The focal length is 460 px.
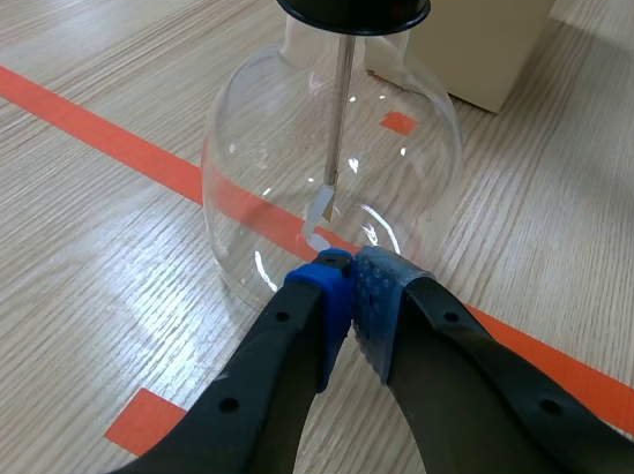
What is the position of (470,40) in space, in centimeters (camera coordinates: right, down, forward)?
(9.0, -11.5, 26.7)

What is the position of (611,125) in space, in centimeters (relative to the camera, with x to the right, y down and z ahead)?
(19.3, -7.3, 29.6)

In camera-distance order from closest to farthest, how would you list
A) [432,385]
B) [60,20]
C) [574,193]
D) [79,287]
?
[432,385]
[79,287]
[574,193]
[60,20]

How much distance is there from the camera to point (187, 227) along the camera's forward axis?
0.694ft

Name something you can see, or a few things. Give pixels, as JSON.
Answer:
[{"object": "thin rod", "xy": [340, 115]}]

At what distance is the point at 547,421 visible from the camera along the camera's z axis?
6.2 centimetres

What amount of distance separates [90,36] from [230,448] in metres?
0.325

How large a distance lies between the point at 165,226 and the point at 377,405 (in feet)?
0.403

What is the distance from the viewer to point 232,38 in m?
0.318

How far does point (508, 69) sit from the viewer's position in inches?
10.41

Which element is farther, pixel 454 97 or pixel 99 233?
pixel 454 97

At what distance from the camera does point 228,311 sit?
186 mm

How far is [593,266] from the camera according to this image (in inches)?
8.59

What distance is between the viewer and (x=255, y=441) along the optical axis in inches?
2.36

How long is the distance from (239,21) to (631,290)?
0.985ft

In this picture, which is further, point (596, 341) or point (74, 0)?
point (74, 0)

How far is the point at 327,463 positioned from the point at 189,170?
155 mm

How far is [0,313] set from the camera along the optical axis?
17.7 cm
